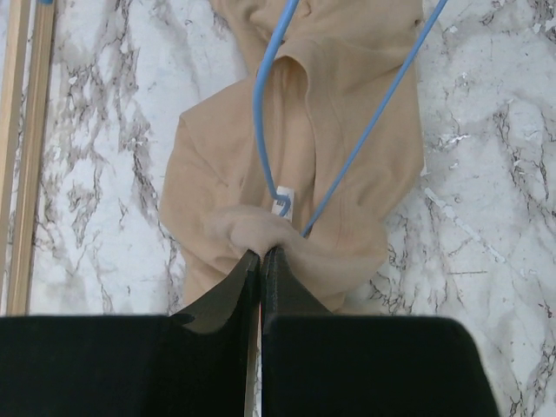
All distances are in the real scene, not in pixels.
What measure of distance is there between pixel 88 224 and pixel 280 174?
0.798 ft

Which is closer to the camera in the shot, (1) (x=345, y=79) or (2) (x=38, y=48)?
(1) (x=345, y=79)

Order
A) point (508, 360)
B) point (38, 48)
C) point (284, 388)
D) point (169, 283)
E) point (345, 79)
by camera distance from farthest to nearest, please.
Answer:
point (38, 48) > point (169, 283) > point (508, 360) > point (345, 79) > point (284, 388)

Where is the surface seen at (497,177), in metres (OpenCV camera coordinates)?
(0.190, -0.031, 0.297)

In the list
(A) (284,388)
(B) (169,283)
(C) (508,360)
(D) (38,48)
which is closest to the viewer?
(A) (284,388)

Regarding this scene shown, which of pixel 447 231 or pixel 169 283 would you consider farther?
pixel 169 283

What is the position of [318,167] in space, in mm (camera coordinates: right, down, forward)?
(29, -36, 266)

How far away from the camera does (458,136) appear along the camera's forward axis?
0.999 feet

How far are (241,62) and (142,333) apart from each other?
14.10 inches

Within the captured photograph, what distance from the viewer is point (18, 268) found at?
37.4cm

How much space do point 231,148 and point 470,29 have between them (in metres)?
0.243

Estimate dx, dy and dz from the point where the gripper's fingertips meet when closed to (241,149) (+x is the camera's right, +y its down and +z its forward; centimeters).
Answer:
(-2.6, -7.1, 13.6)

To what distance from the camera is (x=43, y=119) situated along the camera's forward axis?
395 millimetres

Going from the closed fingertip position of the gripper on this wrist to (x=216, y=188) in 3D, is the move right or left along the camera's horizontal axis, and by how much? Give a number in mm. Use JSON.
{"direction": "left", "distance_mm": 46}

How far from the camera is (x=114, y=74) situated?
0.379 m

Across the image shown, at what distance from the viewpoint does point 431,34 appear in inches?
12.31

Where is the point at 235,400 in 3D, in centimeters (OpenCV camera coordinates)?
(-0.9, 3.8, 6.8)

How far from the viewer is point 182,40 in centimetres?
36.4

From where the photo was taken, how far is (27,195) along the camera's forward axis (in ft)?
1.237

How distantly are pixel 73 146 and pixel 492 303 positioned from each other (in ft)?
1.503

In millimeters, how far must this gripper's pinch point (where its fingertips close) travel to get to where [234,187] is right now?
128

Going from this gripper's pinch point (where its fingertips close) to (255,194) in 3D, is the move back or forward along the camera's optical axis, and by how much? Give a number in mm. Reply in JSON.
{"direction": "forward", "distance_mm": 114}

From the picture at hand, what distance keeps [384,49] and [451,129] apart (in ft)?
0.316

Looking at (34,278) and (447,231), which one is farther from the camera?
(34,278)

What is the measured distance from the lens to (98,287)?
1.217 feet

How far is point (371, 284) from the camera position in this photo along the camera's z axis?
31.4 cm

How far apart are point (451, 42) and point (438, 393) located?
0.358 meters
